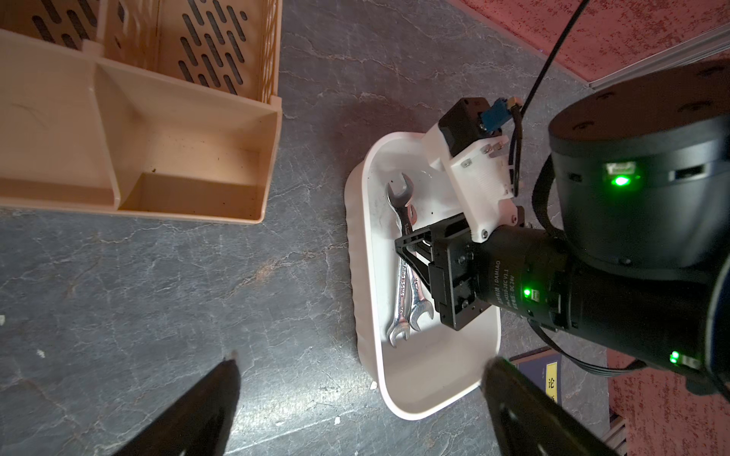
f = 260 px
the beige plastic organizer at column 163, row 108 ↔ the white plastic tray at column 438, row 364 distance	33.3 cm.
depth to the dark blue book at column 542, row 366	42.8 cm.
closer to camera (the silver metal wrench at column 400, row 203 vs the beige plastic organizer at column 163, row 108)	The beige plastic organizer.
